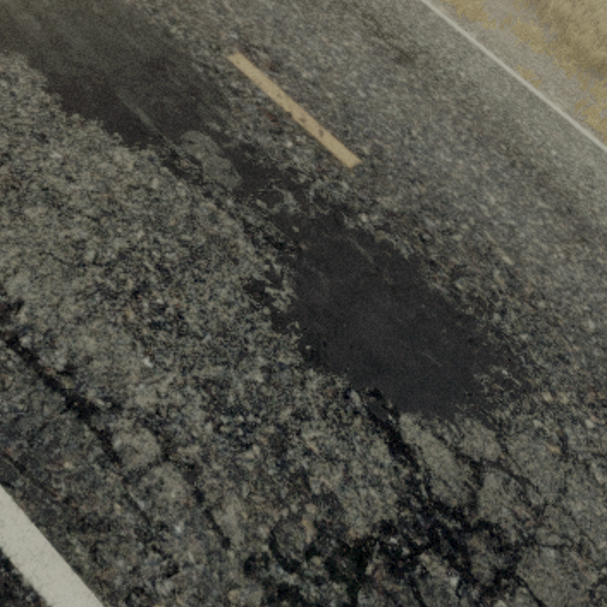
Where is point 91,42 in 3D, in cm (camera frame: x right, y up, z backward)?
(-172, 211, -432)

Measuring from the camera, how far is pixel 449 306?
170 inches

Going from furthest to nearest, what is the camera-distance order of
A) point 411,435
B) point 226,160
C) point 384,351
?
point 226,160, point 384,351, point 411,435

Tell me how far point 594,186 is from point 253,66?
155 inches

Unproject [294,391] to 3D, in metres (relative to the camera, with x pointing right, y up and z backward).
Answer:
(-0.07, -0.55, -3.46)

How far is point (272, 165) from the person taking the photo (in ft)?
14.4

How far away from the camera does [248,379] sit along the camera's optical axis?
11.1ft

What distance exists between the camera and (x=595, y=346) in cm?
475

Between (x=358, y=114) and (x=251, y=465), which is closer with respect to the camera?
(x=251, y=465)

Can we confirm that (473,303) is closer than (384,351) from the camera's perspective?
No

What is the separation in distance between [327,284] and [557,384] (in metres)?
1.95

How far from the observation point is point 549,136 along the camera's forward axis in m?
6.50

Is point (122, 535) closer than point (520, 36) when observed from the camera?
Yes

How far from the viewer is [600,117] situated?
25.5 feet

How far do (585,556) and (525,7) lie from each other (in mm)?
8233

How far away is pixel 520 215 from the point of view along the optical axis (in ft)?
17.5

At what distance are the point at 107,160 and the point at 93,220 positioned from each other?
542mm

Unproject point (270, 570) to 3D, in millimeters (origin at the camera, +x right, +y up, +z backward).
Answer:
(-183, -1406, -2901)

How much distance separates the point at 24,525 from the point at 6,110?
2.76m

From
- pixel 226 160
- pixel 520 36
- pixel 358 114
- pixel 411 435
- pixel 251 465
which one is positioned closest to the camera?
pixel 251 465

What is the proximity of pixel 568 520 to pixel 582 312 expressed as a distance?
1908 millimetres

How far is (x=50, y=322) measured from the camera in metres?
3.10

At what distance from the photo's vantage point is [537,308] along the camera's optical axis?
4.71 meters
